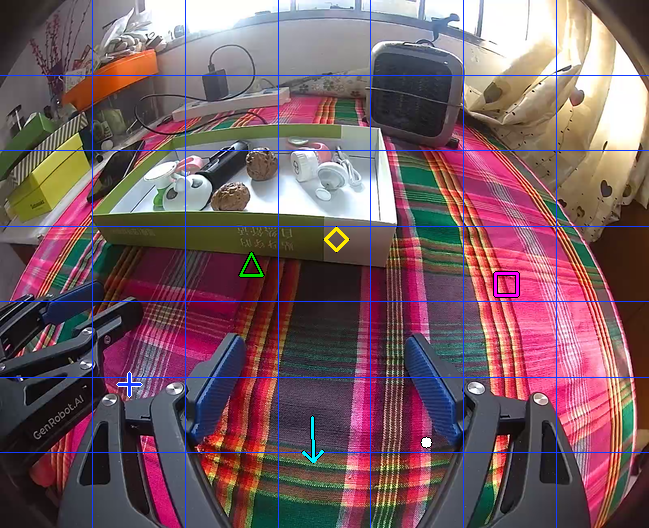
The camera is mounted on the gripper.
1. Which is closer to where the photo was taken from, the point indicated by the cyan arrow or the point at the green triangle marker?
The point indicated by the cyan arrow
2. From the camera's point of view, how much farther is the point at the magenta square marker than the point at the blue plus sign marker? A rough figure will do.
40 millimeters
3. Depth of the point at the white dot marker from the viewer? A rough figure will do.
89 millimeters
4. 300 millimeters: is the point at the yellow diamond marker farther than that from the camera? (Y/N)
N
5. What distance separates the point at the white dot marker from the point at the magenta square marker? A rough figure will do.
119 millimeters
